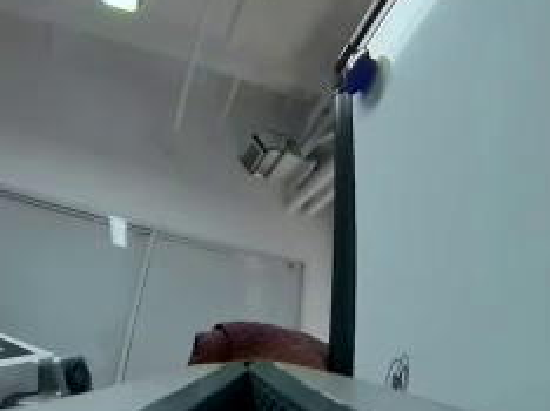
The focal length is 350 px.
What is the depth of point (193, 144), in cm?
291.0
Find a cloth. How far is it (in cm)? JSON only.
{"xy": [257, 346], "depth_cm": 14.6}
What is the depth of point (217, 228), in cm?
267.4
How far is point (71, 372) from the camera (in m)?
0.16
